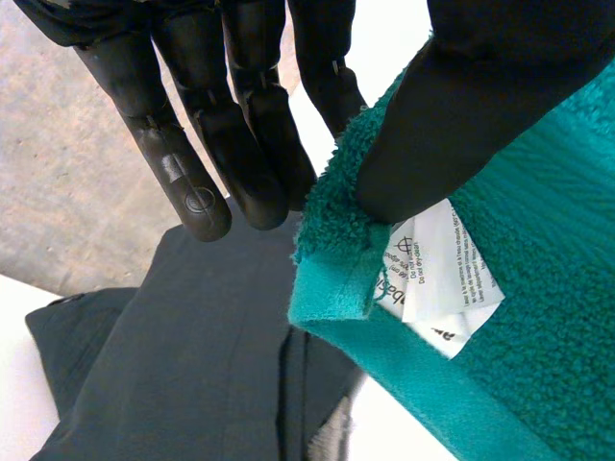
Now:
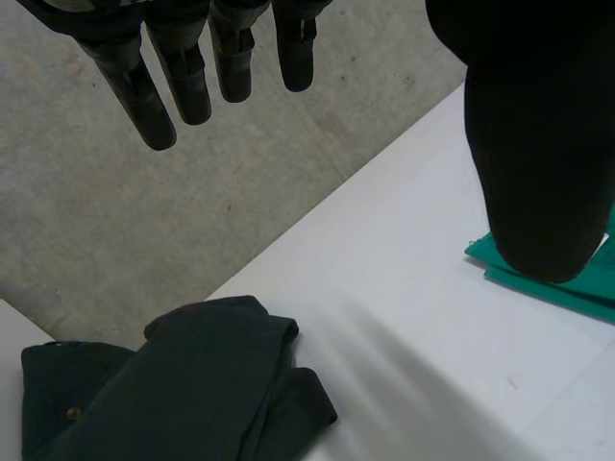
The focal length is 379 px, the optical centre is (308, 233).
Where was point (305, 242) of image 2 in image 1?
[306, 115]
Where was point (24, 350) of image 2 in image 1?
[27, 315]
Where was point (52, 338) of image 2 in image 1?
[61, 296]
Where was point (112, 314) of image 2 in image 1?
[119, 257]
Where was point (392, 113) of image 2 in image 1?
out of view
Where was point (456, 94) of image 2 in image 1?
out of view
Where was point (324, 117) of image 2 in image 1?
out of view
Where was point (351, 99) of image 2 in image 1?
out of view
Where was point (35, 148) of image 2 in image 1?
out of view
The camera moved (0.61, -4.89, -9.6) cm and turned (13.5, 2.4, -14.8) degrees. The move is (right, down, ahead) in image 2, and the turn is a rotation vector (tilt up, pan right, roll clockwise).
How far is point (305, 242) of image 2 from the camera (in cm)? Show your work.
Same point in image 1: (306, 115)
Lens distortion: small
Corrected for the turn = (306, 115) rotated by (-13.5, -2.4, 14.8) degrees = (308, 208)
Shift in y = 208 - 242 = -34 px
Pixels from centre = 208 - 233 = -25 px
Depth = (focal length · move down - pixels from centre · move ahead) / shift = (379 · (-4.89) - (-25) · (-9.6)) / (-34) = (-1853.31 - 240) / (-34) = -2093.31 / (-34) = 61.6 cm
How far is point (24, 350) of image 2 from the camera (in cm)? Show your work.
Same point in image 1: (27, 315)
Lens distortion: small
Corrected for the turn = (27, 315) rotated by (-13.5, -2.4, 14.8) degrees = (-41, 332)
Shift in x = -41 - 24 = -65 px
Pixels from centre = -41 - 308 = -349 px
Depth = (focal length · move right - pixels from centre · move ahead) / shift = (379 · 0.61 - (-349) · (-9.6)) / (-65) = (231.19 - 3350.4) / (-65) = -3119.21 / (-65) = 48.0 cm
